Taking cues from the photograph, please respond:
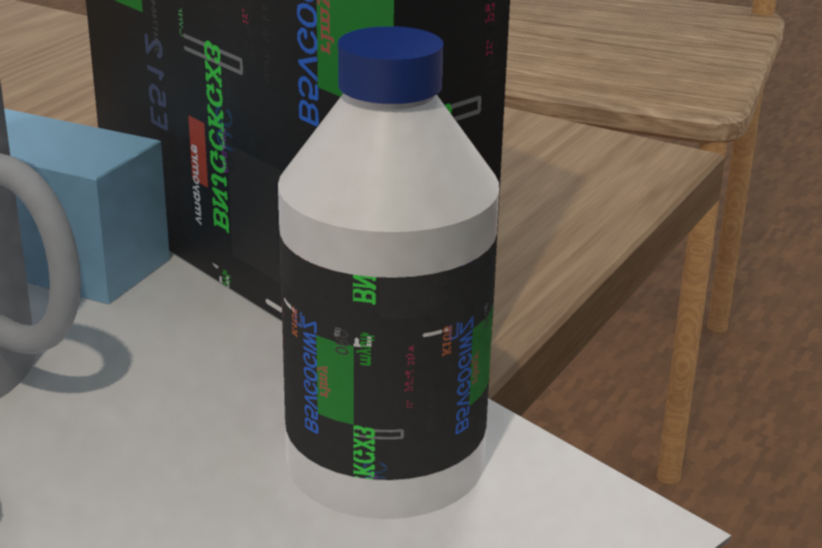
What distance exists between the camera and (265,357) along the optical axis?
0.51 m

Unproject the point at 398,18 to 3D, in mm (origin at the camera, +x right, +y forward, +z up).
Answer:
(-4, 424, 81)

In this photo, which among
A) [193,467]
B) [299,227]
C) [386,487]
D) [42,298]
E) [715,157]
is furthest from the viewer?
[715,157]

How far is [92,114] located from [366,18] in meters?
0.33

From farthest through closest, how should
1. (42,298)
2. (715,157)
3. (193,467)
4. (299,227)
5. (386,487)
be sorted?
1. (715,157)
2. (42,298)
3. (193,467)
4. (386,487)
5. (299,227)

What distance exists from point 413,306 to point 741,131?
106.8 centimetres

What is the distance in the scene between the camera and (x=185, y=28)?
0.52 meters

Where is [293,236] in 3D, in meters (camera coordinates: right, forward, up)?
(-0.034, 0.392, 0.011)

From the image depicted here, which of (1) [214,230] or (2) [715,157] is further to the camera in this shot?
(2) [715,157]

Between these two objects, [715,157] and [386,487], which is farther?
[715,157]

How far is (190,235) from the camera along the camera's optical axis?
0.56 metres

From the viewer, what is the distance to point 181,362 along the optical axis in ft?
1.64

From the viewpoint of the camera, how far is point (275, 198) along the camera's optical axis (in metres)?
0.51

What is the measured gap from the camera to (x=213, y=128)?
522mm

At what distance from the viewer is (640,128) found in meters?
1.40

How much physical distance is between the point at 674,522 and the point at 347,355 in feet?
0.39

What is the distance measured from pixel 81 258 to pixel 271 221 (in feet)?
0.27

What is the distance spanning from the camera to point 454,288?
1.281 ft

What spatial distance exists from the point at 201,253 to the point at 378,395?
0.18 metres

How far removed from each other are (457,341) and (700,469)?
4.178ft

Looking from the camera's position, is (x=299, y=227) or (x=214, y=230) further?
(x=214, y=230)

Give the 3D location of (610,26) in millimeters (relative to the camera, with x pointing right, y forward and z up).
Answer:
(242, 1631, 300)

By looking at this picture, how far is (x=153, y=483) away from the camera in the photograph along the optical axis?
43.6 cm
